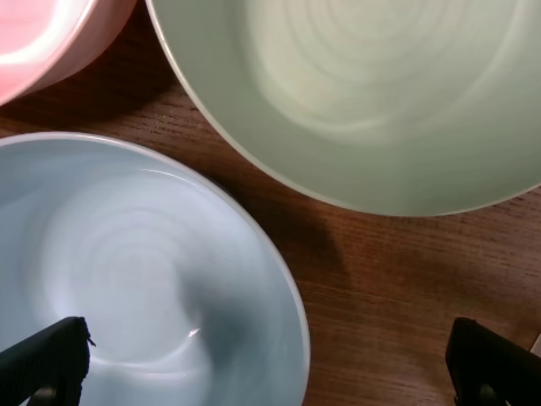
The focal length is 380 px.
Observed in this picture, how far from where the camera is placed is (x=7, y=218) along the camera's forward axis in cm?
12.6

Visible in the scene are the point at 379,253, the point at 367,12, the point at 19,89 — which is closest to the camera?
the point at 19,89

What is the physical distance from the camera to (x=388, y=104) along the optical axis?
12.7 cm

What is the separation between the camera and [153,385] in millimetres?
155

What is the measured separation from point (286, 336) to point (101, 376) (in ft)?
0.299

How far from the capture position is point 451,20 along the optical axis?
12.0 centimetres

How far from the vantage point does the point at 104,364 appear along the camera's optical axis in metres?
0.157

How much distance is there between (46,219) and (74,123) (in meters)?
0.037

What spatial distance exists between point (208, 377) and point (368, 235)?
3.40 inches

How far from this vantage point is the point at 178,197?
13.7cm

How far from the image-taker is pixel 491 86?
11.9 cm

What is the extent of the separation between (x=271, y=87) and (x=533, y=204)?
10.3 centimetres

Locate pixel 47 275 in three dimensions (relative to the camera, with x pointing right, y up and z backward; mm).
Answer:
(-87, -29, -146)

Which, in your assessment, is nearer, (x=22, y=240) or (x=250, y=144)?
(x=250, y=144)

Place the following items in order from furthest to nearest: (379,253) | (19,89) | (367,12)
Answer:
(379,253) > (367,12) > (19,89)

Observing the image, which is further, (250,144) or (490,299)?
(490,299)

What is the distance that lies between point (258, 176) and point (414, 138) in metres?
0.055

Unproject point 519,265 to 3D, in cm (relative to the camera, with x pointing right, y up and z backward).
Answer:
(9.4, -2.4, -14.1)

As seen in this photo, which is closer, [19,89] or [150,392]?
[19,89]

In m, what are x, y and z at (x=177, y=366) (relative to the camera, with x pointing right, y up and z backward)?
(-0.039, -0.068, -0.155)

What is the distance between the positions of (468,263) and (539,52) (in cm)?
7.4

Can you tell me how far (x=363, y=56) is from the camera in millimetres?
123

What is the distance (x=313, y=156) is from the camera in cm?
11.0
